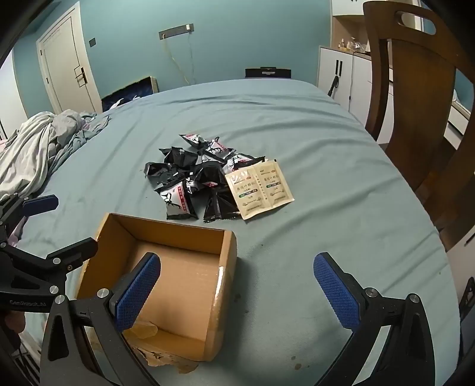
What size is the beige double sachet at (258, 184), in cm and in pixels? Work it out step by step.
Actual span: about 7.8 cm
Edges: (251, 165), (268, 210)
Span in pixels = sqrt((268 - 251)^2 + (210 - 165)^2) = 48 px
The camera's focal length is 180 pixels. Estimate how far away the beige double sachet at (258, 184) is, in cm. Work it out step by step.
Distance from the camera = focal length * actual span / span in pixels = 180 * 7.8 / 48 = 29.2 cm
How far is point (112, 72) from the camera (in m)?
1.231
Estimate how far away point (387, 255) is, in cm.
20.8
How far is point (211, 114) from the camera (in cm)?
52.9
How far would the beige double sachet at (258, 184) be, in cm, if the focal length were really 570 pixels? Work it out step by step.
Distance from the camera = focal length * actual span / span in pixels = 570 * 7.8 / 48 = 92.6 cm
